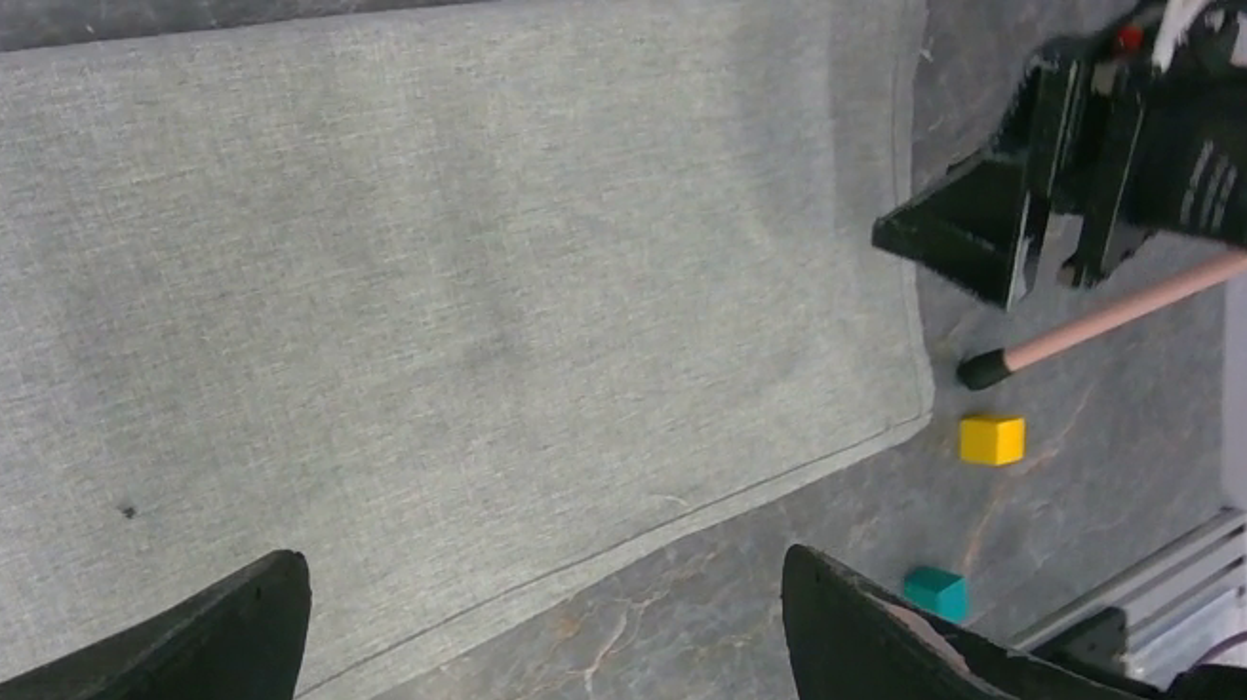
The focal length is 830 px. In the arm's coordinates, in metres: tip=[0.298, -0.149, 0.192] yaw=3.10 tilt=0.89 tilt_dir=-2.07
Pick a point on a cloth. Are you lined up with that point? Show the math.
Cloth: pixel (400, 293)
Going straight down, the gripper lands at: (312, 463)
Error right in the image ≈ 0.035 m
Error up in the image ≈ 0.064 m
Image right, in the arm's axes = (cos(yaw), sin(yaw)) = (cos(3.10), sin(3.10)) = (-0.999, 0.042)
Image up, in the arm's axes = (-sin(yaw), cos(yaw)) = (-0.042, -0.999)
Move = error right × image right + error up × image up = 0.035 × (-0.999, 0.042) + 0.064 × (-0.042, -0.999) = (-0.038, -0.062) m
Target = tip + move = (0.298, -0.149) + (-0.038, -0.062) = (0.260, -0.211) m
Length of the move = √((-0.038)² + (-0.062)²) = 0.073 m
Lined up (within 0.02 m)? 0.073 ≥ 0.02, so no
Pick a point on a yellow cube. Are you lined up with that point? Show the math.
Yellow cube: pixel (990, 432)
Going straight down, the gripper lands at: (312, 463)
Error right in the image ≈ 0.390 m
Error up in the image ≈ -0.005 m (as if seen from straight overhead; perspective puts the point's pixel above the landing spot)
Image right, in the arm's axes = (cos(yaw), sin(yaw)) = (cos(3.10), sin(3.10)) = (-0.999, 0.042)
Image up, in the arm's axes = (-sin(yaw), cos(yaw)) = (-0.042, -0.999)
Move = error right × image right + error up × image up = 0.390 × (-0.999, 0.042) + (-0.005) × (-0.042, -0.999) = (-0.389, 0.021) m
Target = tip + move = (0.298, -0.149) + (-0.389, 0.021) = (-0.091, -0.128) m
Length of the move = √((-0.389)² + 0.021²) = 0.390 m
Lined up (within 0.02 m)? 0.390 ≥ 0.02, so no
